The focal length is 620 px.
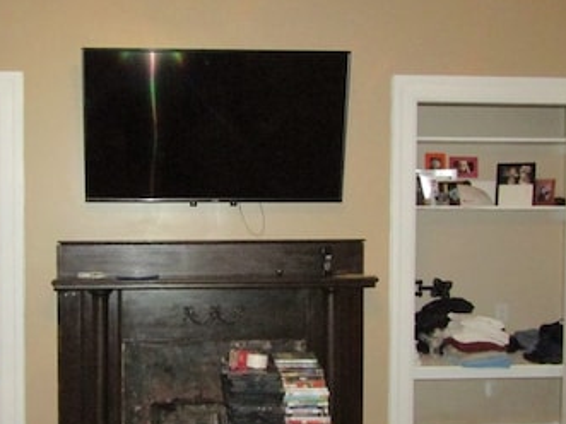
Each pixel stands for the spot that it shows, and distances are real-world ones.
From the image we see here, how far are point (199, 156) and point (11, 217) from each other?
92 centimetres

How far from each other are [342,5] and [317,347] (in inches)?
64.4

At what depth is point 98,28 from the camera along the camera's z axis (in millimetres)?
2829

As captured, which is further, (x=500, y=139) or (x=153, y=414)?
(x=500, y=139)

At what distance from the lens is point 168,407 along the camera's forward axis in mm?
2870

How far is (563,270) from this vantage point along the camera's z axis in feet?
12.6

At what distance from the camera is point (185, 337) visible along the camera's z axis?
285 cm

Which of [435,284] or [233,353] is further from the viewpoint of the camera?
[435,284]

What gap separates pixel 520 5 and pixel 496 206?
100 cm

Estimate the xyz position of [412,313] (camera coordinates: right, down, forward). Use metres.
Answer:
(0.62, 0.50, 3.12)

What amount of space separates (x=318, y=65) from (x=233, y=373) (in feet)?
4.71

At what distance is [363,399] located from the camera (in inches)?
120

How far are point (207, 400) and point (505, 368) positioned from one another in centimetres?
152

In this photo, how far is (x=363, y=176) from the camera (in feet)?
10.1

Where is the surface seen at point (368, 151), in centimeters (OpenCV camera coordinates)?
(40, -29, 308)

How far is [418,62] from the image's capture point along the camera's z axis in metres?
3.12

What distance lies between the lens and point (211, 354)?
289 cm

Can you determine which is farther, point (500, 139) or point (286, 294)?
point (500, 139)

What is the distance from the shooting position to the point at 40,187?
2.79 metres

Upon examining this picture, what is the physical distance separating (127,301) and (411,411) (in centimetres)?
149

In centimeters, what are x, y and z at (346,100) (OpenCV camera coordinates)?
(28, -52, 295)
